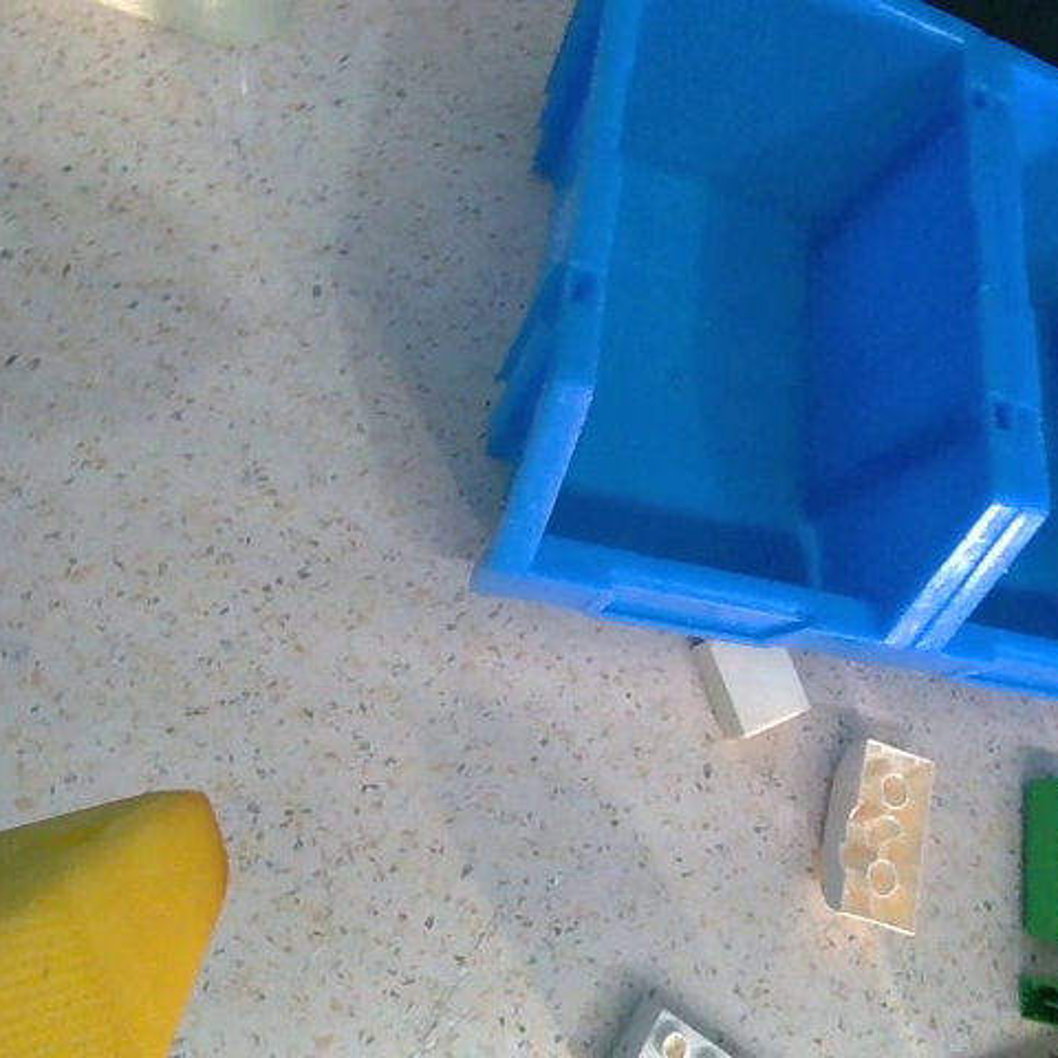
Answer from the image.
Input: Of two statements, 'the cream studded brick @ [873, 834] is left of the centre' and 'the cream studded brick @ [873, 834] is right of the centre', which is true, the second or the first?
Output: the second
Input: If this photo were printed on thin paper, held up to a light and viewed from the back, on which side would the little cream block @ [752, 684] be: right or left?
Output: left
